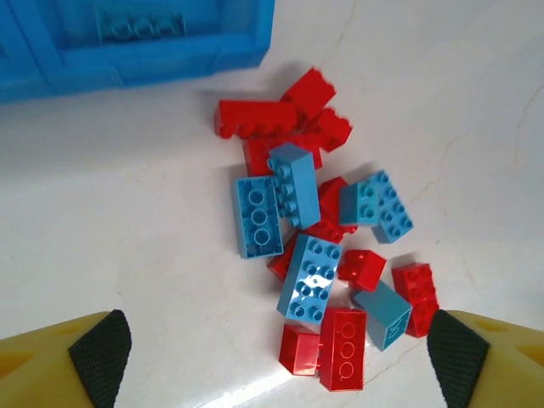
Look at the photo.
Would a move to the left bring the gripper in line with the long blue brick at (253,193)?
Yes
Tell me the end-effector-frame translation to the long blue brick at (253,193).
Move the gripper 1.8cm to the left, 4.0cm down and 18.3cm forward.
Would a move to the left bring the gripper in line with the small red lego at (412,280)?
No
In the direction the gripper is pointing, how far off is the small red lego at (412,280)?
The small red lego at (412,280) is 17.9cm ahead.
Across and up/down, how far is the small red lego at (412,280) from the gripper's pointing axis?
The sideways and vertical offset from the gripper's axis to the small red lego at (412,280) is 12.7cm to the right and 12.5cm down.
